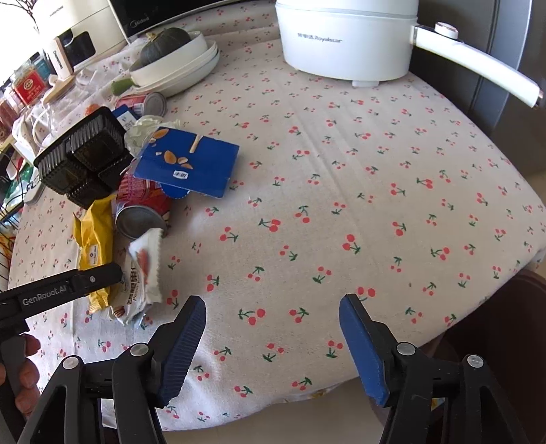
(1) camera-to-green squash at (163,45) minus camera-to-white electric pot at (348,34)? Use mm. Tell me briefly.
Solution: Estimated 89 mm.
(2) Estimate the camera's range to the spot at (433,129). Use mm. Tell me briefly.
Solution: About 225 mm.
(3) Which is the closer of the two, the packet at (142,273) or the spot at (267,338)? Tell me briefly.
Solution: Pretty sure it's the spot at (267,338).
